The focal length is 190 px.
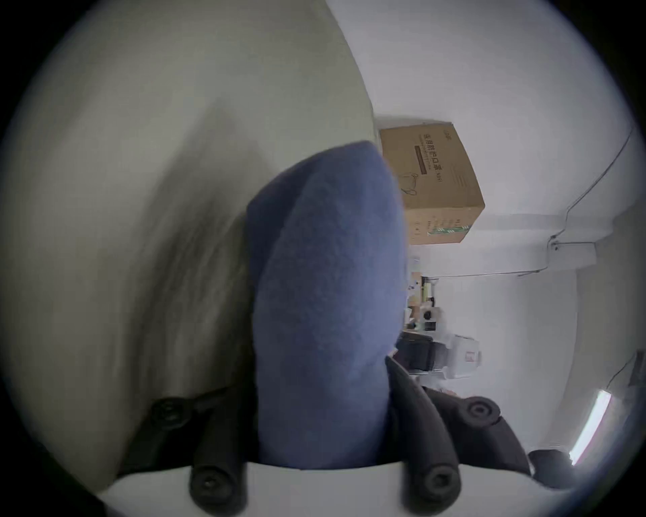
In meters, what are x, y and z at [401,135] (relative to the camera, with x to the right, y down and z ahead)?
(0.473, -0.752, 0.947)

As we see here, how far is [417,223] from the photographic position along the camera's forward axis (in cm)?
94.9

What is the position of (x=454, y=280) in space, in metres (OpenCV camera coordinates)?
(2.026, 0.323, 2.512)

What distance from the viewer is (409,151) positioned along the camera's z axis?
90.2 centimetres

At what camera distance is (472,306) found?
2282 mm

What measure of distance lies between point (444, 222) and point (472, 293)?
228.3 centimetres

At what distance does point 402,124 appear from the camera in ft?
3.068

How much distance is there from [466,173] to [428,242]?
21.72 inches

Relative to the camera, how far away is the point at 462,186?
747 millimetres

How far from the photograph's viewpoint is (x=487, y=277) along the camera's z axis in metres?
2.268

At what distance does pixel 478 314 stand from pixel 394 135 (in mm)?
2788

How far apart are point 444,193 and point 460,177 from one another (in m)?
0.148

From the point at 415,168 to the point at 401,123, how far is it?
1.198 ft

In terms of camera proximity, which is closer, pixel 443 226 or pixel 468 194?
pixel 468 194

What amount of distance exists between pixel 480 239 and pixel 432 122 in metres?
1.585

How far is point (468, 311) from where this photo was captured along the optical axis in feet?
7.532

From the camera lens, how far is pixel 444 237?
3.532 feet

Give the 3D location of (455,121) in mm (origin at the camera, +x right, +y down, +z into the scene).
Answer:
(812, -850, 786)

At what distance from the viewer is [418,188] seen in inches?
33.04
